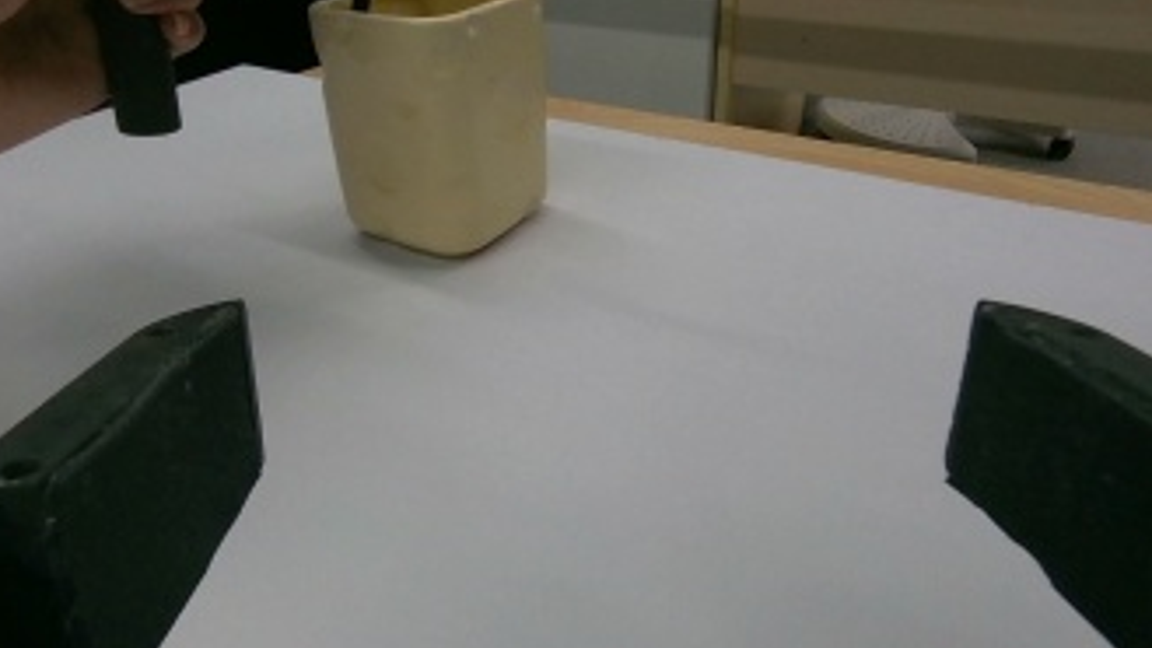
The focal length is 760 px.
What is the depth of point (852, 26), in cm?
136.6
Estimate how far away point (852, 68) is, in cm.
140.5
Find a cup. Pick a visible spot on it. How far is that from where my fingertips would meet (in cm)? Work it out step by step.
Where the fingertips would meet: at (594, 327), depth ≈ 11.2 cm
Cup: at (428, 61), depth ≈ 29.8 cm
Forward = object depth − fingertip depth = 29.8 − 11.2 = 18.6 cm
Right of the fingertips ≈ -5.0 cm
Down from the fingertips ≈ -9.3 cm
Straight-line distance = √(forward² + right² + down²) = √(18.6² + (-5.0)² + (-9.3)²) = 21.4 cm
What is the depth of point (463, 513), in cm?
22.3
